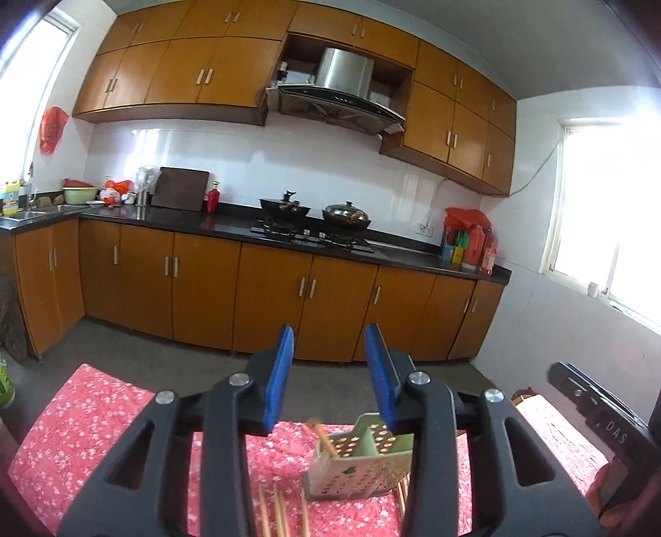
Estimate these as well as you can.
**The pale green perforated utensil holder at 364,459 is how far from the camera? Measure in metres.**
approximately 0.204 metres

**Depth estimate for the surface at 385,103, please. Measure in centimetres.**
approximately 168.7 centimetres

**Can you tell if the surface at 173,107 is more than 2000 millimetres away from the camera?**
no

